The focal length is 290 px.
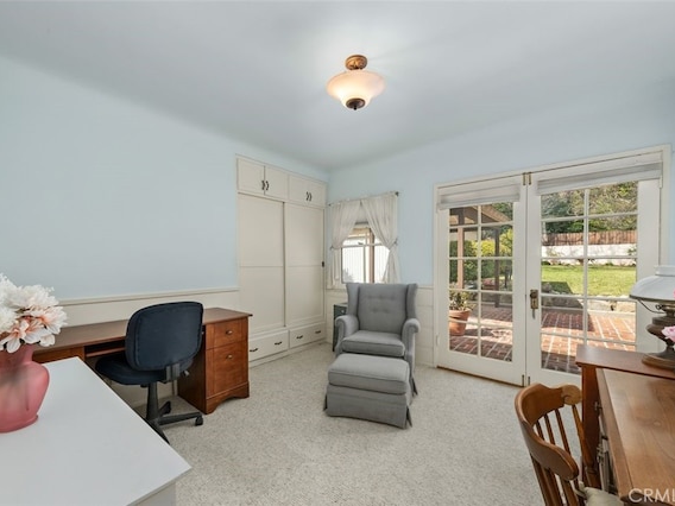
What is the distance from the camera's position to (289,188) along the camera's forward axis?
3.79 metres

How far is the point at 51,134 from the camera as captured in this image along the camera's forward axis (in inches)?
78.1

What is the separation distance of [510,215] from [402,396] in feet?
6.84

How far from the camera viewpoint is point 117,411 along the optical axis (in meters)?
0.92

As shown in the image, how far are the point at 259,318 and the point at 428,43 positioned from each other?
3.07m

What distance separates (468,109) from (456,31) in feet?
3.37

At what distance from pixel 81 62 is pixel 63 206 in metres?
1.02

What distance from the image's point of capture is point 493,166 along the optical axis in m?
3.06

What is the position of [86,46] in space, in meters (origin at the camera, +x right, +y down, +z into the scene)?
(-1.60, -1.31, 1.72)

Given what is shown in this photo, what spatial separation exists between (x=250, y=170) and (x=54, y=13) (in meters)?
1.94

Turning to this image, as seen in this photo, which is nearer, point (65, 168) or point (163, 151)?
point (65, 168)

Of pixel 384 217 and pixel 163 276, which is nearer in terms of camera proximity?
pixel 163 276

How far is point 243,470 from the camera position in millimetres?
1676

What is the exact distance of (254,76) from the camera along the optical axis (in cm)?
207

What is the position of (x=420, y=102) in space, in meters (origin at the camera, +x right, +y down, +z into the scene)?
(0.69, -1.28, 2.49)

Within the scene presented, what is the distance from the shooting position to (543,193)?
2798 mm

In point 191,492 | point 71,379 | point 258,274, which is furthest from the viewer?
point 258,274

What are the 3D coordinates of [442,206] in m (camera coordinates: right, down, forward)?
(1.17, -0.53, 3.33)

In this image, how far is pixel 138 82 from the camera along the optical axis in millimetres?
2083

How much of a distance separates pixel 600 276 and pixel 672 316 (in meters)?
1.22

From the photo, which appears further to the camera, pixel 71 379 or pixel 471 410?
pixel 471 410

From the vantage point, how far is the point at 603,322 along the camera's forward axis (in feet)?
8.55

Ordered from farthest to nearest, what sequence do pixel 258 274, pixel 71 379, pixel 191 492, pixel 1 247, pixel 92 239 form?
1. pixel 258 274
2. pixel 92 239
3. pixel 1 247
4. pixel 191 492
5. pixel 71 379
